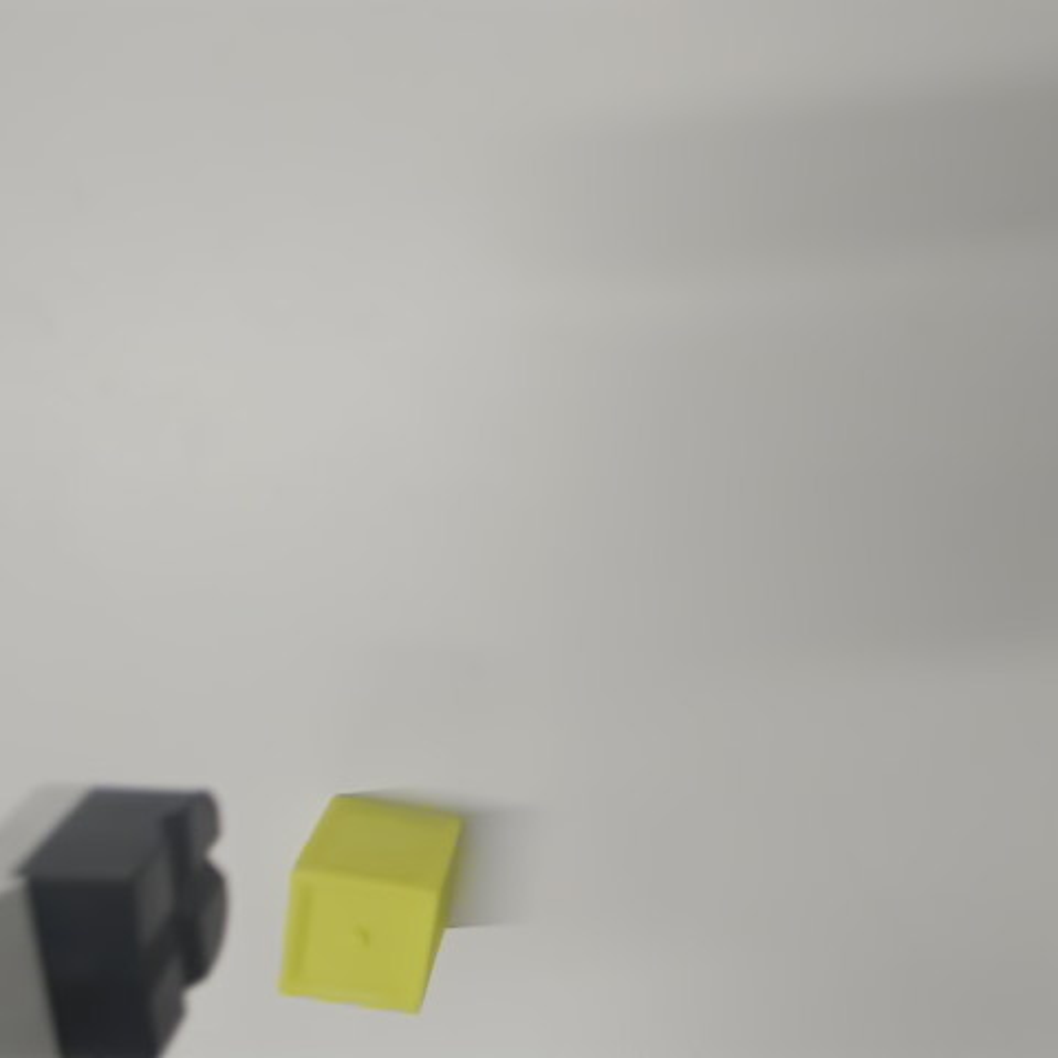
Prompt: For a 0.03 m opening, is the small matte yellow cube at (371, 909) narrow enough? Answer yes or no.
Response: no

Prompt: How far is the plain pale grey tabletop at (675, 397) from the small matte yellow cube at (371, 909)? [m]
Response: 0.219 m

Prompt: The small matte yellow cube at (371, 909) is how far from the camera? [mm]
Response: 411 mm

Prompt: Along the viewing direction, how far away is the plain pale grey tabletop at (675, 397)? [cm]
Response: 42.0 cm

